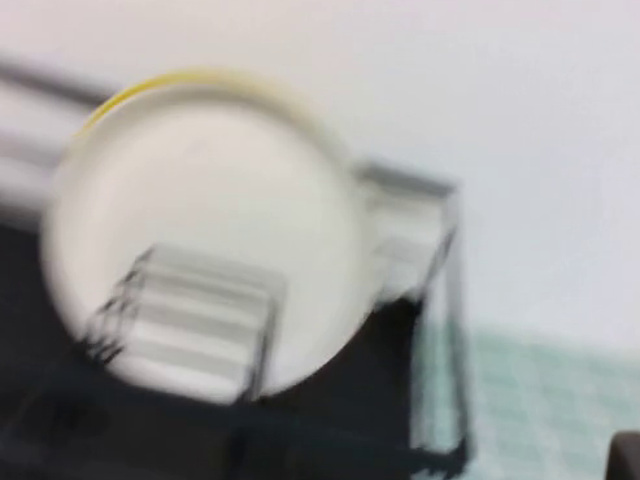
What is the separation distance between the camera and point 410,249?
61.7 centimetres

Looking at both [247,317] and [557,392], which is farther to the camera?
[557,392]

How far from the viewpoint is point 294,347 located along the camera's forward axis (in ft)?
1.50

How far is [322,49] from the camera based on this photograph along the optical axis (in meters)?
0.54

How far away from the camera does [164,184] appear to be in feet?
1.47

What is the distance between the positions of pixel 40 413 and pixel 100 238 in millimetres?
105

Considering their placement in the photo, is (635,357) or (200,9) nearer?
(200,9)

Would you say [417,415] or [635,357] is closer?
[417,415]

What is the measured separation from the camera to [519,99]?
1.795 feet

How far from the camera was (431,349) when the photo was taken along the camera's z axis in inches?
22.59

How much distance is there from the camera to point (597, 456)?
1.774 feet

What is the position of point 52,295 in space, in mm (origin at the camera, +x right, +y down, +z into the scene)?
(-181, 38, 540)

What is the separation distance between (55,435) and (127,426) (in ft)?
0.13

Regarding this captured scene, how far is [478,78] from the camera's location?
1.774 ft

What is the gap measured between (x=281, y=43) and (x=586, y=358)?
354mm

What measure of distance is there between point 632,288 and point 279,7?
0.35 meters

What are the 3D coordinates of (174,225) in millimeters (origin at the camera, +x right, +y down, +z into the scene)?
(-83, -8, 454)

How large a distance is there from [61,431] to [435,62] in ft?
1.09

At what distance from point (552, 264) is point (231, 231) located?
0.29 metres

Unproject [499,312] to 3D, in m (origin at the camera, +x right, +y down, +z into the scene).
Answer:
(0.147, 0.059, 0.639)

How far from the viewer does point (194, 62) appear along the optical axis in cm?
54.6
